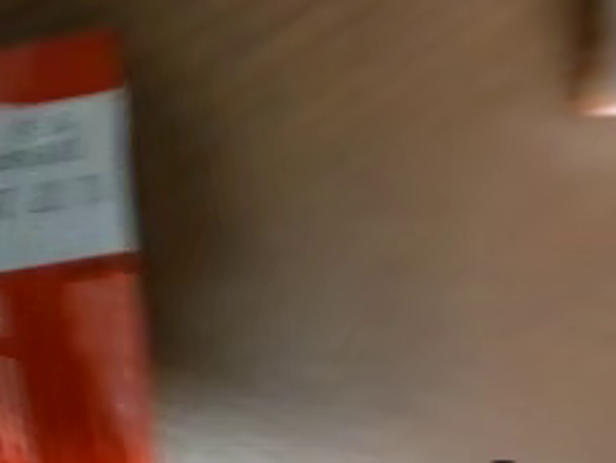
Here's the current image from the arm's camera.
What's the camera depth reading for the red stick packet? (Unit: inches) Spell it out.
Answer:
Five inches
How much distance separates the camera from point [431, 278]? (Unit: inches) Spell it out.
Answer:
Six inches
